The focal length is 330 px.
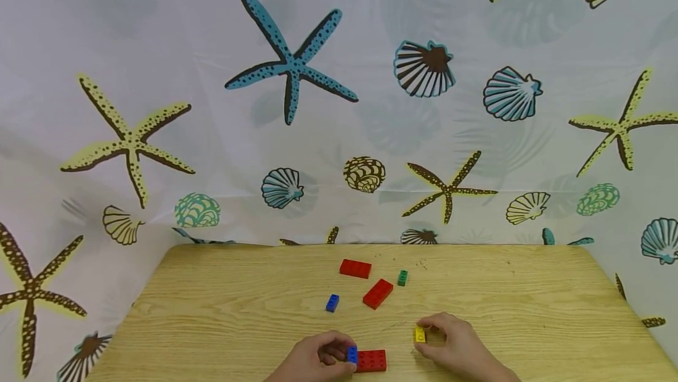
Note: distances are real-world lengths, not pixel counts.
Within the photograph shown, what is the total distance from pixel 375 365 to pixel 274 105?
19.96 inches

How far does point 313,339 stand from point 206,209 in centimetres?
35.2

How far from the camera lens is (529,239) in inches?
29.35

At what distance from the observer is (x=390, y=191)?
66.5cm

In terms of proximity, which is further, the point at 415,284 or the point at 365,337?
the point at 415,284

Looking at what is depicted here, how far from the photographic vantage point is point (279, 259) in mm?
761

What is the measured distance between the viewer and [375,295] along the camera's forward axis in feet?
2.11

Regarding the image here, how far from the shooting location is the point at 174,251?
79.6cm

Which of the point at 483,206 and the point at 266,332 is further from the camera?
the point at 483,206

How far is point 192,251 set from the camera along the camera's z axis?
2.602 ft

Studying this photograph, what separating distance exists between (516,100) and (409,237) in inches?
15.82

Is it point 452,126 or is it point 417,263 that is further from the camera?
point 417,263

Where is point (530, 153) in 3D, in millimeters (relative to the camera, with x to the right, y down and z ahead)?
(361, -80, 582)

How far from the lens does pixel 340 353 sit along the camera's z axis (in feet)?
1.81

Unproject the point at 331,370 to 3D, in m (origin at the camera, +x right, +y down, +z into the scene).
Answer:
(-0.011, 0.295, 0.485)

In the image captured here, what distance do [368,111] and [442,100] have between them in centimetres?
12.4

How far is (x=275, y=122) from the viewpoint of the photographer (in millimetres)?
592

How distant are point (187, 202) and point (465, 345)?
560mm

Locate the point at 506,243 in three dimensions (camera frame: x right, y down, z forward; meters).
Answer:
(0.411, 0.142, 0.757)

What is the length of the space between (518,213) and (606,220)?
0.629 feet

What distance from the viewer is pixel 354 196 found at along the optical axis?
27.25 inches
